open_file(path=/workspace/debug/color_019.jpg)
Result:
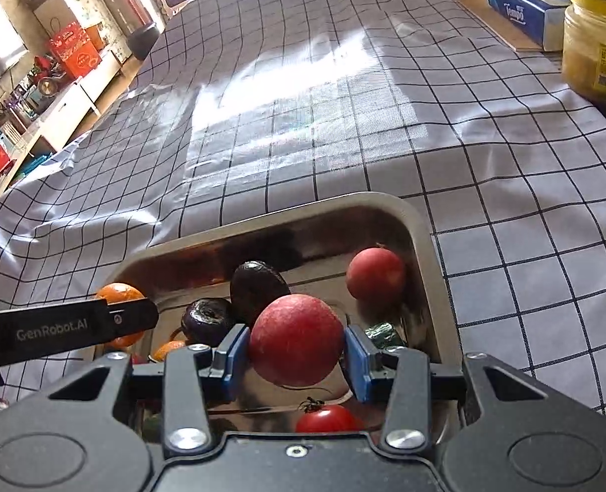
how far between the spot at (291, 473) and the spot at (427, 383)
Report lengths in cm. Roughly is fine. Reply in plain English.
Just about 4 cm.
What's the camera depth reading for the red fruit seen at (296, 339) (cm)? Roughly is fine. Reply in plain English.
Depth: 12 cm.
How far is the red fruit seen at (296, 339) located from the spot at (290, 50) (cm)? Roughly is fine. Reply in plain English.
Roughly 47 cm in a straight line.
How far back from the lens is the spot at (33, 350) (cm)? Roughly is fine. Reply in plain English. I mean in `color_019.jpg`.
The camera is 10 cm from the spot at (33, 350).
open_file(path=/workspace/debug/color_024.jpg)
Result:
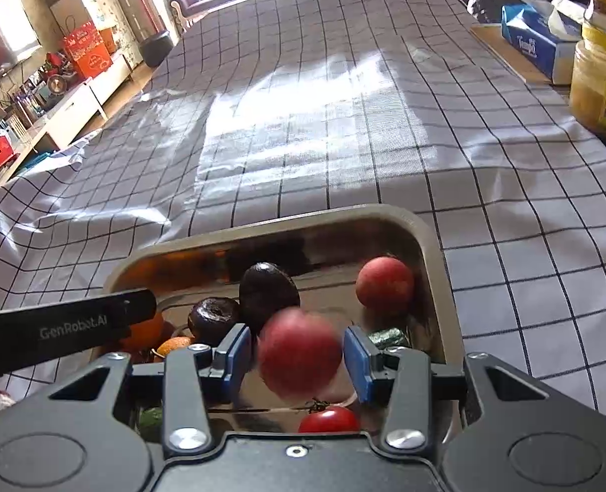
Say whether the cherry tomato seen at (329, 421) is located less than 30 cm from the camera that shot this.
yes
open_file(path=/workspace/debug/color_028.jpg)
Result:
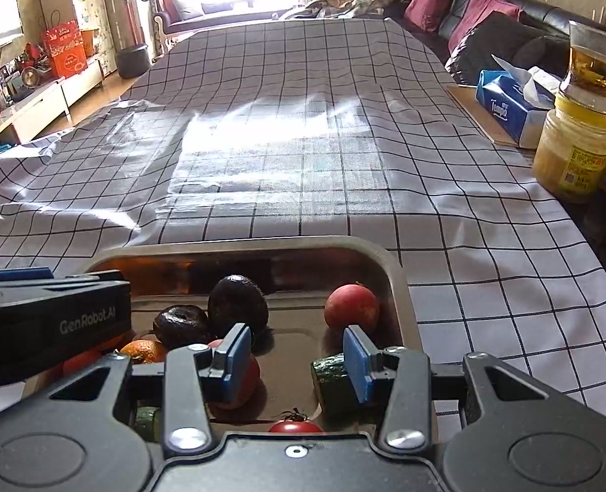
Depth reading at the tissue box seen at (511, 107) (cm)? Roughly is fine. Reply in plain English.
42 cm from the camera.
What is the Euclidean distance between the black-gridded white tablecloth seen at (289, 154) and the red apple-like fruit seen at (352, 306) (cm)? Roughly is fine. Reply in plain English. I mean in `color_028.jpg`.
approx 22 cm
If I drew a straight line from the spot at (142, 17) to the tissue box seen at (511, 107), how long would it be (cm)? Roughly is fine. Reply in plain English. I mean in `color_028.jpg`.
Approximately 429 cm.
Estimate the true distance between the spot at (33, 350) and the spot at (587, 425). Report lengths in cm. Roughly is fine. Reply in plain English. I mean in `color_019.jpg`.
About 16 cm, straight-line.
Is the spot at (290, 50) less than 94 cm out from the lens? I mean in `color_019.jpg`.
yes
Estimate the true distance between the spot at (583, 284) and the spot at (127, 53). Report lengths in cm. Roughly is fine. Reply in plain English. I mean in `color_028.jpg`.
I'd say 411 cm.
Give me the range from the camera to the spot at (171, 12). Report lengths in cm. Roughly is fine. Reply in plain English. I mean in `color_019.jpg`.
Roughly 344 cm from the viewpoint.
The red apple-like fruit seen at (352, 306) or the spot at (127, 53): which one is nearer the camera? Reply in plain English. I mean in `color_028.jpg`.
That would be the red apple-like fruit seen at (352, 306).
